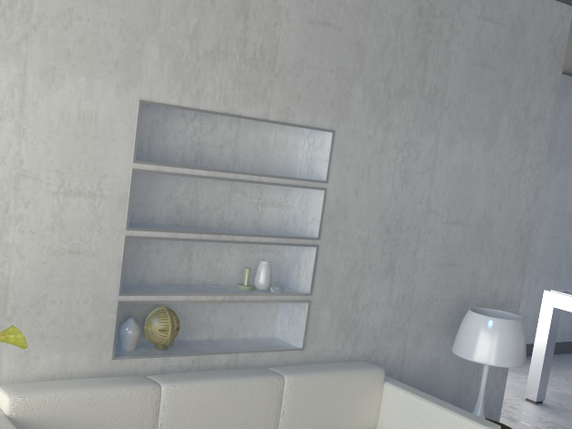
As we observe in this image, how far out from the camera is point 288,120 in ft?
11.1

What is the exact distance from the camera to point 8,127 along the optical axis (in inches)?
107

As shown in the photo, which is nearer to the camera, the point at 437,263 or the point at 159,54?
the point at 159,54

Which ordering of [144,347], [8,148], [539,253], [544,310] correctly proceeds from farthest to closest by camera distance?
[539,253], [544,310], [144,347], [8,148]

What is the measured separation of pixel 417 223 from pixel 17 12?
6.82ft

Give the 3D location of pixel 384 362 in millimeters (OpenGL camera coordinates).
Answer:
(485, -728, -3931)

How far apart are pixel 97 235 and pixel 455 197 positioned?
1892 millimetres

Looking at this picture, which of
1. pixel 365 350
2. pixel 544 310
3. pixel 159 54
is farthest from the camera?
pixel 544 310

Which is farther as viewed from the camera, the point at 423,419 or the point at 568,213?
the point at 568,213

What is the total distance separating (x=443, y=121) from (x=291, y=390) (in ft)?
4.97

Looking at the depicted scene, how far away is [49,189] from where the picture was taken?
9.28 feet

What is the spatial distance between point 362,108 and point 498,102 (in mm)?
902

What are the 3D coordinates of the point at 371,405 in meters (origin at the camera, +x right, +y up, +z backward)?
(0.38, -0.86, -3.58)

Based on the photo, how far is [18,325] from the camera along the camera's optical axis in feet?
9.27

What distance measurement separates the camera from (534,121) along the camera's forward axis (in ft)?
14.2

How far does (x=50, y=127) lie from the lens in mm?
2799

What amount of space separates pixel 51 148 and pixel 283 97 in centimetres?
100

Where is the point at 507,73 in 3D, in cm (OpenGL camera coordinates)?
(112, 71, -414)

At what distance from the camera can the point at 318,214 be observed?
3.58m

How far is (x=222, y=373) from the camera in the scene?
10.4 ft

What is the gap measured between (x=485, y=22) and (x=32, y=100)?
89.2 inches

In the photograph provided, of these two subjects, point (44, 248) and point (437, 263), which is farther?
point (437, 263)

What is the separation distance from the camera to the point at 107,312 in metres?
3.02
